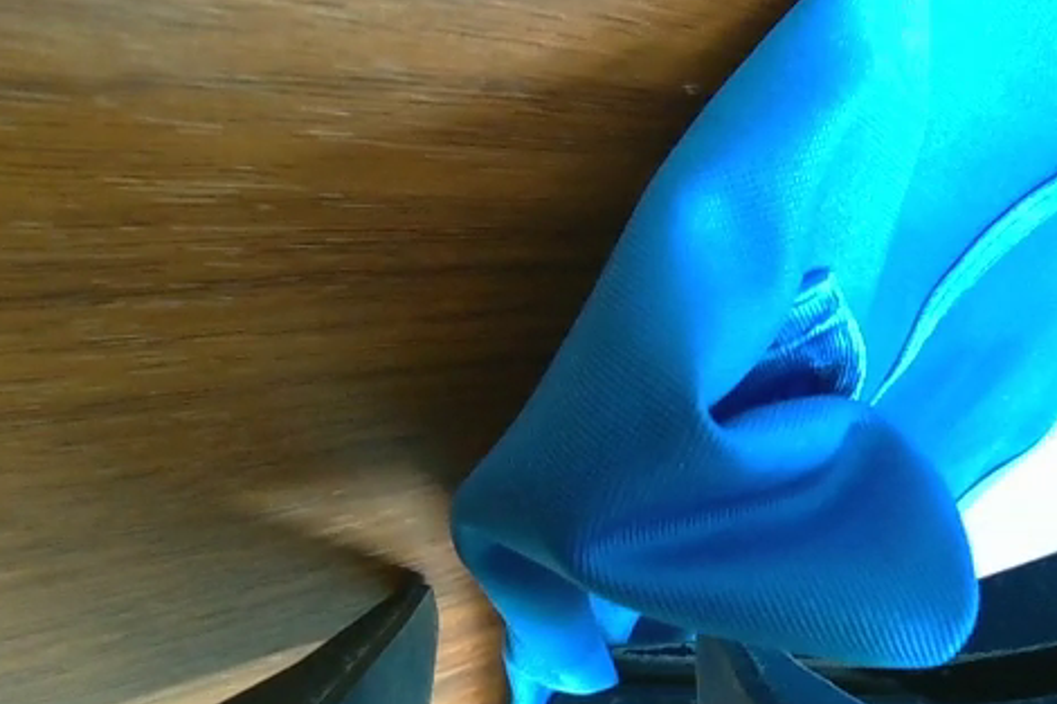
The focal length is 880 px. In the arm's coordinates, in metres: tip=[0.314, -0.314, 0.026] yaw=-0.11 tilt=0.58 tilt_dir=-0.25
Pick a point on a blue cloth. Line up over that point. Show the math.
Blue cloth: pixel (1017, 133)
Going straight down, the gripper lands at: (518, 544)
Offset right in the image ≈ 0.092 m
Offset up in the image ≈ 0.054 m
Image right, in the arm's axes = (cos(yaw), sin(yaw)) = (cos(-0.11), sin(-0.11)) = (0.994, -0.110)
Image up, in the arm's axes = (-sin(yaw), cos(yaw)) = (0.110, 0.994)
Move = offset right * image right + offset up * image up = 0.092 * (0.994, -0.110) + 0.054 * (0.110, 0.994) = (0.097, 0.044) m
Target = tip + move = (0.314, -0.314) + (0.097, 0.044) = (0.411, -0.270) m
Distance to move = sqrt(0.097^2 + 0.044^2) = 0.107 m
Lined up already (within 0.02 m)? 0.107 >= 0.02, so no
